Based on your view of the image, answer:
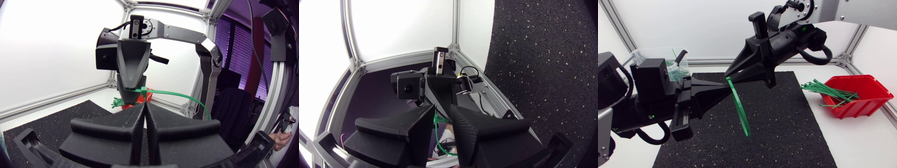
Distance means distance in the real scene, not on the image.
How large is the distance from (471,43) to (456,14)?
24.9 centimetres

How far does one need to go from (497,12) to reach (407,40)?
23.25 inches

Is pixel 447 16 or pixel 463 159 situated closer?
pixel 463 159

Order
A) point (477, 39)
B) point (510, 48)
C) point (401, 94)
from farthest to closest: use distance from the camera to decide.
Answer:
point (477, 39), point (510, 48), point (401, 94)

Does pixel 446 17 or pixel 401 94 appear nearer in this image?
pixel 401 94

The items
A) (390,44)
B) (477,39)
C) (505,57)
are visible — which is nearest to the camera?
(505,57)

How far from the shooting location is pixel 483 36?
0.46 m

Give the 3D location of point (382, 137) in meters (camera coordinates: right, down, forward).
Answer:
(-0.026, 0.026, 0.035)

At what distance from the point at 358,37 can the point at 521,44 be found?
90.3 centimetres

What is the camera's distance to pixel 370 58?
640 millimetres

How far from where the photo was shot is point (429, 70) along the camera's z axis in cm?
18.1

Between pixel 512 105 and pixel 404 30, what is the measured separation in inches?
28.98

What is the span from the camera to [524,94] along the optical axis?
0.27 metres

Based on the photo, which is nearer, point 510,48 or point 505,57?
point 510,48

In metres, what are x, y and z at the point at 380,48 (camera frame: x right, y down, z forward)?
(-0.449, -0.216, 0.633)

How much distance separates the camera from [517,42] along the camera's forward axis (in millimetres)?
268

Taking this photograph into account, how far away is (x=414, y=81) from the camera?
0.644ft

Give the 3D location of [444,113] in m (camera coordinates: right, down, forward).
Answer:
(0.001, 0.042, 0.122)

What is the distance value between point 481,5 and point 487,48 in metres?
0.22

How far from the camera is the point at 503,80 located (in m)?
0.37

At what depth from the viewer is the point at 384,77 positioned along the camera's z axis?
5.272 ft

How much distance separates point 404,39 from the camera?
0.66 m

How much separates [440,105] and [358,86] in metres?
2.01
